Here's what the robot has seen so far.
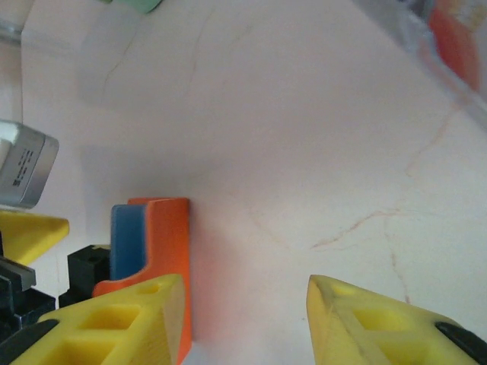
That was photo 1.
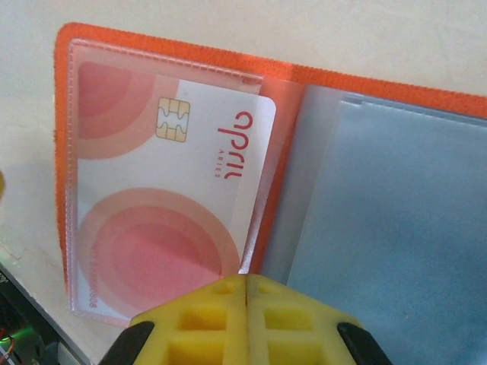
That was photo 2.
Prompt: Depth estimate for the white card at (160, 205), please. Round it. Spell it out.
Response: ten centimetres

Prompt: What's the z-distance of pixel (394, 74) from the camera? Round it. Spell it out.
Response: seven centimetres

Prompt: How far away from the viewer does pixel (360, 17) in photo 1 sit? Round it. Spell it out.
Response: thirteen centimetres

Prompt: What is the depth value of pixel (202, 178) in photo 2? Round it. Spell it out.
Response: nine centimetres

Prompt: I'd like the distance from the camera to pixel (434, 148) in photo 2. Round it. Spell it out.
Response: seven centimetres

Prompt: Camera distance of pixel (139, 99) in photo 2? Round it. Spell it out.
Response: nine centimetres

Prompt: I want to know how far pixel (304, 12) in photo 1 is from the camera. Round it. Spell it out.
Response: fifteen centimetres

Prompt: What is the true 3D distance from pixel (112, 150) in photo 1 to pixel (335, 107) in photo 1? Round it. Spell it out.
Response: twenty-four centimetres

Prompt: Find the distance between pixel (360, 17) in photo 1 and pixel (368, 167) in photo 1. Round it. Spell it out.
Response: seven centimetres

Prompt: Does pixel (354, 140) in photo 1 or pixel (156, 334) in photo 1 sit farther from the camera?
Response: pixel (354, 140) in photo 1

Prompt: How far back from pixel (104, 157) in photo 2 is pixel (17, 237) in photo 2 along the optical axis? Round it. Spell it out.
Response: thirteen centimetres

